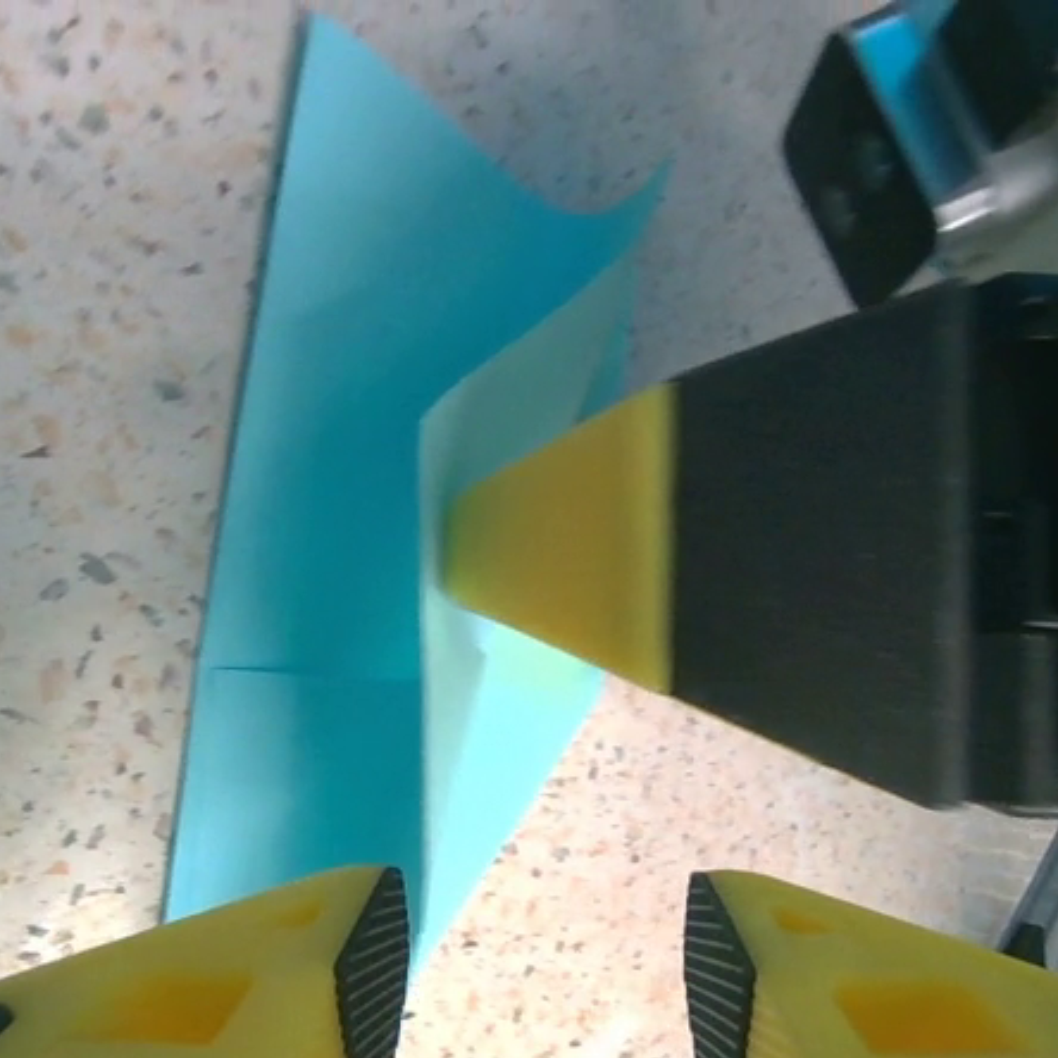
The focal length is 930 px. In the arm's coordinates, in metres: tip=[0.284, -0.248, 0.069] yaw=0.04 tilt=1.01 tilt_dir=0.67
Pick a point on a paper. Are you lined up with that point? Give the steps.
Paper: at (332, 477)
Spot straight below the gripper: (215, 825)
Gap right in the image ~ 0.019 m
Gap up in the image ~ 0.052 m
Image right, in the arm's axes = (cos(yaw), sin(yaw)) = (cos(0.04), sin(0.04)) = (0.999, 0.040)
Image up, in the arm's axes = (-sin(yaw), cos(yaw)) = (-0.040, 0.999)
Move = gap right * image right + gap up * image up = 0.019 * (0.999, 0.040) + 0.052 * (-0.040, 0.999) = (0.017, 0.053) m
Goal = tip + move = (0.284, -0.248) + (0.017, 0.053) = (0.301, -0.195) m
Length of the move = sqrt(0.017**2 + 0.053**2) = 0.056 m
Lined up (within 0.02 m)? 0.056 >= 0.02, so no
